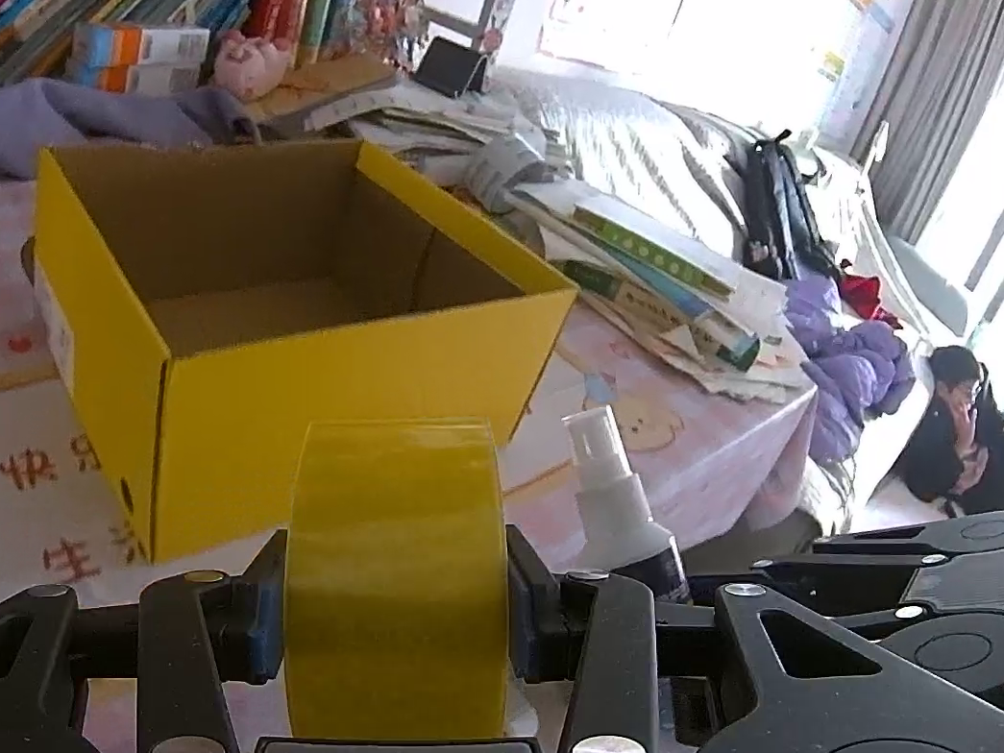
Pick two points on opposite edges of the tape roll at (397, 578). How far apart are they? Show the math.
Physical size ≈ 3.6 cm
Edges: (286, 581), (506, 581)
Apparent size = 506 − 286 = 220 px
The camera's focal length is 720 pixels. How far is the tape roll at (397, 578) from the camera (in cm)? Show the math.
Distance from the camera = focal length × physical size / apparent size = 720 × 3.6 / 220 = 11.8 cm
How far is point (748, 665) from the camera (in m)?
0.071
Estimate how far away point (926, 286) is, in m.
2.665
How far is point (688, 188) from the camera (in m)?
1.523
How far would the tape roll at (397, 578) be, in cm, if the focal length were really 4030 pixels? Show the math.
Distance from the camera = focal length × physical size / apparent size = 4030 × 3.6 / 220 = 65.9 cm
